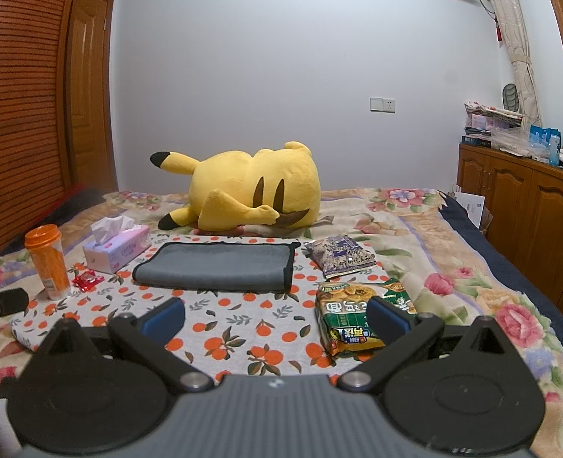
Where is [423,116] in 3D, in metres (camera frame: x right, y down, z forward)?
(0.938, -0.747, 1.544)

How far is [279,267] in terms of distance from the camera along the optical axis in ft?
1.676

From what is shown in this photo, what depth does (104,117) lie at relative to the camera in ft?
5.353

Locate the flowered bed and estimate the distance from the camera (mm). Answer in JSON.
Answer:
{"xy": [443, 247], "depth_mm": 633}

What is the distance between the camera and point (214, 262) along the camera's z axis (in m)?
0.532

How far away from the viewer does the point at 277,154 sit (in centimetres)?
75.6

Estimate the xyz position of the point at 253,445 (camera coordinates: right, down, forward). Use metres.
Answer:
(-0.005, 0.038, 0.037)

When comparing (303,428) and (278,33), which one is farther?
(278,33)

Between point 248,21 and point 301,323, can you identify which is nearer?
point 301,323

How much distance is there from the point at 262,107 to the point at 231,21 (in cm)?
67.6

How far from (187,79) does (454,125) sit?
1.850 metres

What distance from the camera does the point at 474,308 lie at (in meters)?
0.398

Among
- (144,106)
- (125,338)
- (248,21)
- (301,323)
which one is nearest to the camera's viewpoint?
(125,338)

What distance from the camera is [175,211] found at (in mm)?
818

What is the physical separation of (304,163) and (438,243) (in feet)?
1.400

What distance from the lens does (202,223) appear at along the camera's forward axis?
718mm

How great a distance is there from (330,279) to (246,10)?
1.827m

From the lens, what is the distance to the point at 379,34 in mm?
1386
